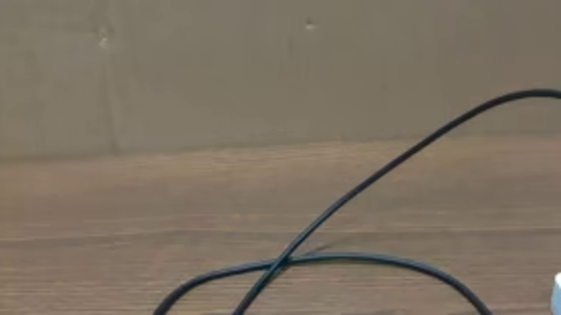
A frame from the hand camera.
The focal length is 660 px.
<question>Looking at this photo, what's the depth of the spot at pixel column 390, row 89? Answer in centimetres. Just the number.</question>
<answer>62.0</answer>
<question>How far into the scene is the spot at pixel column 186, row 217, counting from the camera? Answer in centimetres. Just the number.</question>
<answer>52.1</answer>
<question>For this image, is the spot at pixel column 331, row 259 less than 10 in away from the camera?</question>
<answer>No.</answer>
